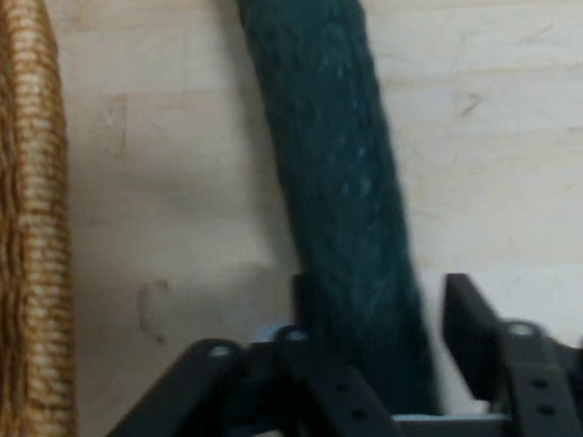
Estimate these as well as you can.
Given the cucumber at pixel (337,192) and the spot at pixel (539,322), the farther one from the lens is the spot at pixel (539,322).
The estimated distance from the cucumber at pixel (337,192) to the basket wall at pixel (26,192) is 8.3 centimeters.
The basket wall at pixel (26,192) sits 15.5 centimeters from the camera.
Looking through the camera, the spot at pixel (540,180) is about 24.0 centimeters away.
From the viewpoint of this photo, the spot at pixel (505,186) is 23.9 centimeters away.
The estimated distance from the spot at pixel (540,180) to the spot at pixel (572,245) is 2.5 centimeters.
